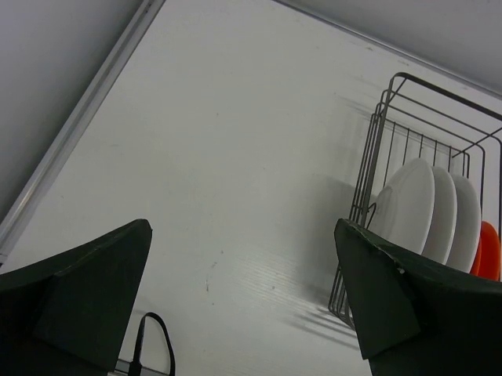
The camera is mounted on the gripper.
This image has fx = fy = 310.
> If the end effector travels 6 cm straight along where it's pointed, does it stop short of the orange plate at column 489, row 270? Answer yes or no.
Yes
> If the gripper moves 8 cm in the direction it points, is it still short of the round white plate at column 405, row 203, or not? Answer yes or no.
Yes
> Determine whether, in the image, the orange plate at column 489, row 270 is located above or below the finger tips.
Below
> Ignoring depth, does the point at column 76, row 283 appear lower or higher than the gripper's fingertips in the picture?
Lower
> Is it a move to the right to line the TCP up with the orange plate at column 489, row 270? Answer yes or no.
Yes
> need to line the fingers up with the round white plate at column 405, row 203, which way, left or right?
Right
